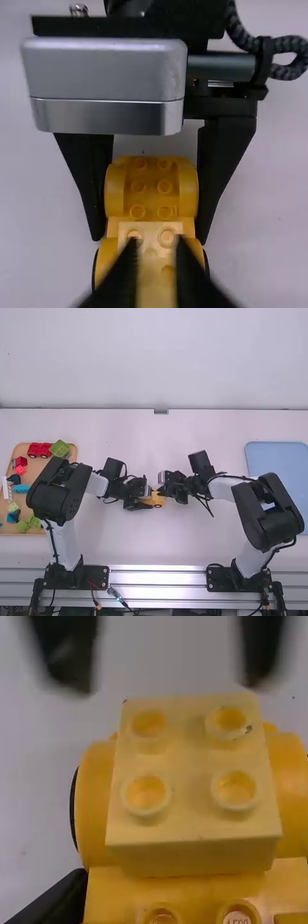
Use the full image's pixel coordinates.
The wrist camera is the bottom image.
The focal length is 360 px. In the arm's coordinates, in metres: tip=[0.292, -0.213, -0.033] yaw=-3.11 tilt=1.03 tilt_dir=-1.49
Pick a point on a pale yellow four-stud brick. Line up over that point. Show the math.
Pale yellow four-stud brick: at (191, 852)
Spot straight below the gripper: (205, 887)
Offset right in the image ≈ 0.000 m
Offset up in the image ≈ -0.001 m
Image right, in the arm's axes = (cos(yaw), sin(yaw)) = (cos(-3.11), sin(-3.11)) = (-1.000, -0.032)
Image up, in the arm's axes = (-sin(yaw), cos(yaw)) = (0.032, -1.000)
Move = offset right * image right + offset up * image up = 0.000 * (-1.000, -0.032) + (-0.001) * (0.032, -1.000) = (0.000, 0.001) m
Target = tip + move = (0.292, -0.213) + (0.000, 0.001) = (0.292, -0.212) m
Distance to move = sqrt(0.000^2 + 0.001^2) = 0.001 m
Lined up already (within 0.02 m)? 0.001 < 0.02, so yes
